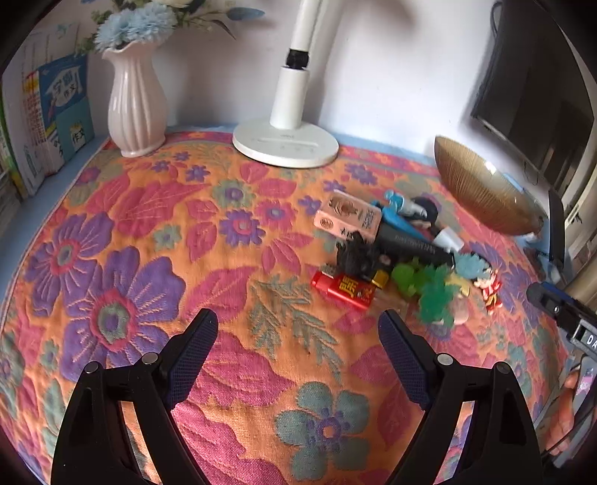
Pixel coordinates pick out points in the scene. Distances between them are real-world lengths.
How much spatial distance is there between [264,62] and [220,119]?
13.5 cm

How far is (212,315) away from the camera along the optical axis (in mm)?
101

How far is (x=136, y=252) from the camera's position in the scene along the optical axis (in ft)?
0.495

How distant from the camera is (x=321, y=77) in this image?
325 mm

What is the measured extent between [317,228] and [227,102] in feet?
1.032

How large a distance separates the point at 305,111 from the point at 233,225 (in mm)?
314

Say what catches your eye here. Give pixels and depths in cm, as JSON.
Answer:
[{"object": "red lighter", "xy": [343, 290], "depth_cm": 15.5}, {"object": "black tube", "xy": [414, 246], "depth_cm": 18.0}, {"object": "pink box", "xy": [347, 217], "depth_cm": 19.3}, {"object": "pink vase", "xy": [136, 100], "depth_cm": 18.7}]

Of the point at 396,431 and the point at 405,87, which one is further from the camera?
the point at 405,87

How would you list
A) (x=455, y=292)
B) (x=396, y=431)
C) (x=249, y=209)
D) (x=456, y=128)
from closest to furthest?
(x=396, y=431) < (x=455, y=292) < (x=249, y=209) < (x=456, y=128)

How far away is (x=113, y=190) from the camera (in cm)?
19.0

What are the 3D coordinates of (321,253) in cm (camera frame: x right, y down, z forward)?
(2.1, 0.3, 18.8)

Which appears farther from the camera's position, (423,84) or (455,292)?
(423,84)

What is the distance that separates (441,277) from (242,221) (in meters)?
0.175

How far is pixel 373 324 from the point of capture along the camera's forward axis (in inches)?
5.98

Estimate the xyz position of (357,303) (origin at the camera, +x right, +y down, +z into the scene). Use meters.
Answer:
(0.043, 0.037, 0.152)

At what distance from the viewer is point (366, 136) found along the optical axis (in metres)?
0.428

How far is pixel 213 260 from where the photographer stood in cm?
16.4

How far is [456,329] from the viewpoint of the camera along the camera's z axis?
0.516 ft
